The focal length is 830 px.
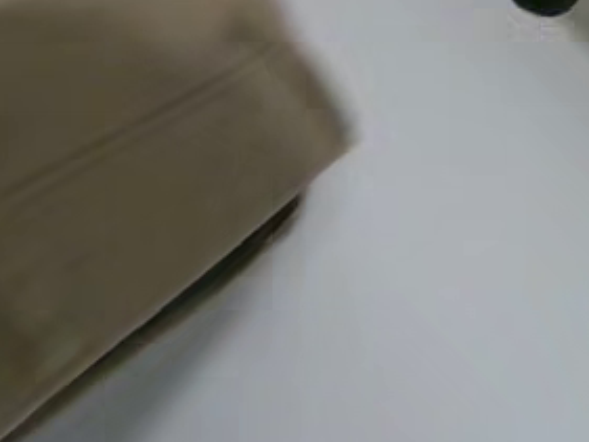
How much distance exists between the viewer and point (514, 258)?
1.327 ft

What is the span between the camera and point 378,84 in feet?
1.376

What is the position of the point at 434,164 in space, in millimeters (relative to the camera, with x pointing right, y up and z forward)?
(68, 28, 409)

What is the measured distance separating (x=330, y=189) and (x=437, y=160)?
92mm

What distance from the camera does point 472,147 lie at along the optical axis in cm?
44.5

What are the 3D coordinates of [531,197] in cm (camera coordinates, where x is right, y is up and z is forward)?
(12.6, 1.3, 45.3)

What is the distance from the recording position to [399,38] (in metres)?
0.466

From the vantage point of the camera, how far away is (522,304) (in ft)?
1.259

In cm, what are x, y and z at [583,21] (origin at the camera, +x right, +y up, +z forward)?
(23.1, 16.0, 66.5)

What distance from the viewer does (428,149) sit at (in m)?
0.413

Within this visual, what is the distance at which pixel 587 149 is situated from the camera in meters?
0.547

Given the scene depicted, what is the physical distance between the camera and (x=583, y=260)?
1.477ft

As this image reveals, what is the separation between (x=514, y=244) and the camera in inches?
16.20
